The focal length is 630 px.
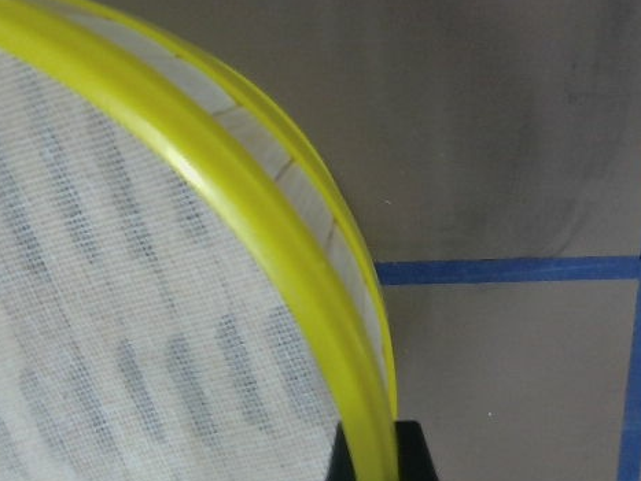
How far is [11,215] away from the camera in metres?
0.15

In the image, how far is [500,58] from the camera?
9.08 inches

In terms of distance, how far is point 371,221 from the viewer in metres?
0.25

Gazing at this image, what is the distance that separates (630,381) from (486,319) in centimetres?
6.8

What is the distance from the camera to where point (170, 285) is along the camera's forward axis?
14.6 centimetres

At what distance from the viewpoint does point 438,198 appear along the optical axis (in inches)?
9.74

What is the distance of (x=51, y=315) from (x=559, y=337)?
0.649 ft

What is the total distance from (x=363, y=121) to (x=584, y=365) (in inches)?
5.45

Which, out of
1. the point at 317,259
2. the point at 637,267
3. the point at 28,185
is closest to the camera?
the point at 317,259

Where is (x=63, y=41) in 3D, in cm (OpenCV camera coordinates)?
(-4.0, -3.1, 9.8)

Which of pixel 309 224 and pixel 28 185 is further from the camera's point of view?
pixel 28 185

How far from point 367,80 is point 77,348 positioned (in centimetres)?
14.0

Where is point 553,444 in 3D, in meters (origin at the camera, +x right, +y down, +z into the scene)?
(0.102, 0.089, 0.278)

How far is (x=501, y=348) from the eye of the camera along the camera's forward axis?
265 millimetres

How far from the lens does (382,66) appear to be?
9.19 inches

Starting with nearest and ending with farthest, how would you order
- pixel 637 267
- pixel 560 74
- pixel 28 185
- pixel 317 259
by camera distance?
1. pixel 317 259
2. pixel 28 185
3. pixel 560 74
4. pixel 637 267

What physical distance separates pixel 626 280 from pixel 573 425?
6.9 centimetres

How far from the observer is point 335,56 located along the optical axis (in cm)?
23.3

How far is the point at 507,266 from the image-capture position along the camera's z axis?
25.4 cm

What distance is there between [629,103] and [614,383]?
0.384ft

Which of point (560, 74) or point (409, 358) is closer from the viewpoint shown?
point (560, 74)

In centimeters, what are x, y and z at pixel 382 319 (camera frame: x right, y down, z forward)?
(1.8, 2.3, 18.1)

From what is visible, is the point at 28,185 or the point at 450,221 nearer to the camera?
the point at 28,185
